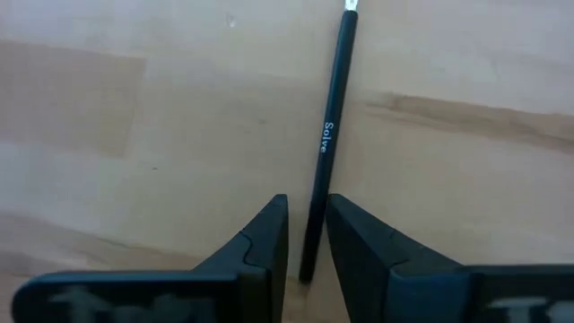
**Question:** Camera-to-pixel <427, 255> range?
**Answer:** 6 centimeters.

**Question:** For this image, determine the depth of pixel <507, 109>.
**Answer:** 11 centimeters.

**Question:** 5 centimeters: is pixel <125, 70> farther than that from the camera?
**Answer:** Yes.

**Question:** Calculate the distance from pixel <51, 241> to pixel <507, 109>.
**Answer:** 18 centimeters.

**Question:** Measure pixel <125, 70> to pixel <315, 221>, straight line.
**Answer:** 10 centimeters.

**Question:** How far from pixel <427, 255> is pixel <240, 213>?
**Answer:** 7 centimeters.

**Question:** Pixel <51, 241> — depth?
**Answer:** 11 centimeters.

